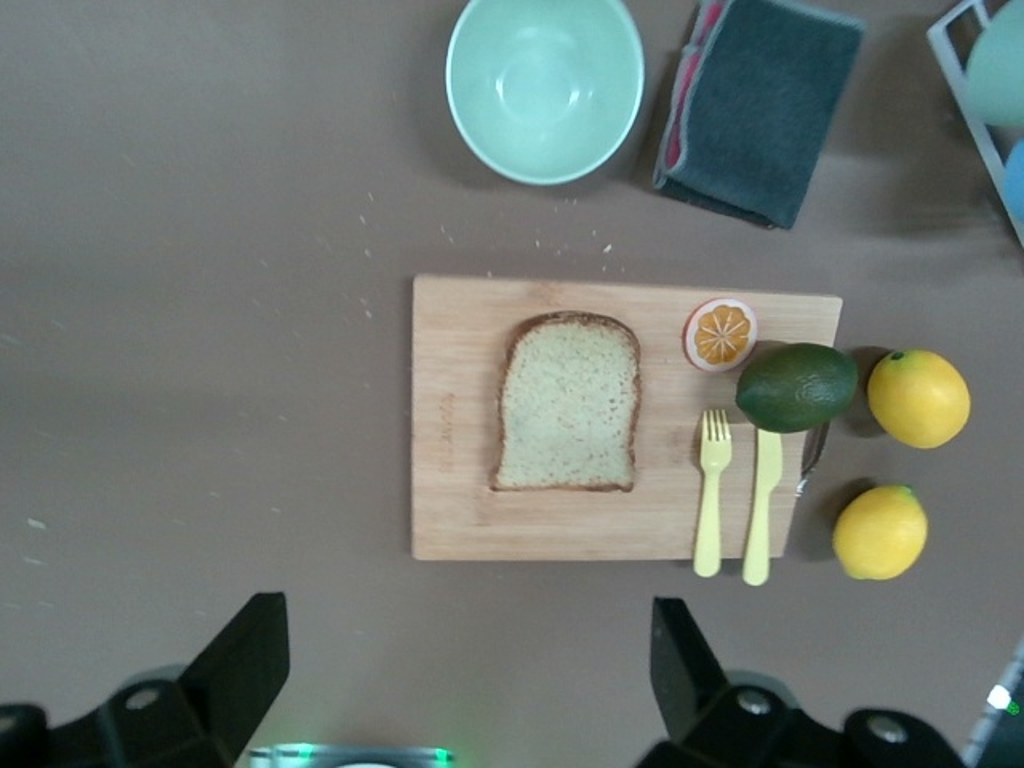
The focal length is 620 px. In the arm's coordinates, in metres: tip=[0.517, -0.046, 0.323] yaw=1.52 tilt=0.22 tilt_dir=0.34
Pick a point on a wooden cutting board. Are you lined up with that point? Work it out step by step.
Wooden cutting board: pixel (464, 316)
Where the gripper would land: (461, 336)
Gap right in the image ≈ 0.003 m
Gap up in the image ≈ 0.015 m
Image right, in the arm's axes = (cos(yaw), sin(yaw)) = (cos(1.52), sin(1.52)) = (0.051, 0.999)
Image up, in the arm's axes = (-sin(yaw), cos(yaw)) = (-0.999, 0.051)
Move = gap right * image right + gap up * image up = 0.003 * (0.051, 0.999) + 0.015 * (-0.999, 0.051) = (-0.015, 0.004) m
Goal = tip + move = (0.517, -0.046) + (-0.015, 0.004) = (0.502, -0.042) m
Distance to move = sqrt((-0.015)^2 + 0.004^2) = 0.016 m
Lined up (within 0.02 m)? 0.016 < 0.02, so yes
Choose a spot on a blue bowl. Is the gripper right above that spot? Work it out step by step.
Blue bowl: pixel (541, 72)
Where the gripper would land: (461, 336)
Gap right in the image ≈ 0.059 m
Gap up in the image ≈ 0.177 m
Image right, in the arm's axes = (cos(yaw), sin(yaw)) = (cos(1.52), sin(1.52)) = (0.051, 0.999)
Image up, in the arm's axes = (-sin(yaw), cos(yaw)) = (-0.999, 0.051)
Move = gap right * image right + gap up * image up = 0.059 * (0.051, 0.999) + 0.177 * (-0.999, 0.051) = (-0.174, 0.068) m
Goal = tip + move = (0.517, -0.046) + (-0.174, 0.068) = (0.343, 0.022) m
Distance to move = sqrt((-0.174)^2 + 0.068^2) = 0.187 m
Lined up (within 0.02 m)? 0.187 >= 0.02, so no
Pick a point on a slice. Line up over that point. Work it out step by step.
Slice: pixel (570, 376)
Where the gripper would land: (461, 336)
Gap right in the image ≈ 0.081 m
Gap up in the image ≈ -0.032 m
Image right, in the arm's axes = (cos(yaw), sin(yaw)) = (cos(1.52), sin(1.52)) = (0.051, 0.999)
Image up, in the arm's axes = (-sin(yaw), cos(yaw)) = (-0.999, 0.051)
Move = gap right * image right + gap up * image up = 0.081 * (0.051, 0.999) + (-0.032) * (-0.999, 0.051) = (0.036, 0.079) m
Goal = tip + move = (0.517, -0.046) + (0.036, 0.079) = (0.553, 0.033) m
Distance to move = sqrt(0.036^2 + 0.079^2) = 0.087 m
Lined up before the move (within 0.02 m)? 0.087 >= 0.02, so no
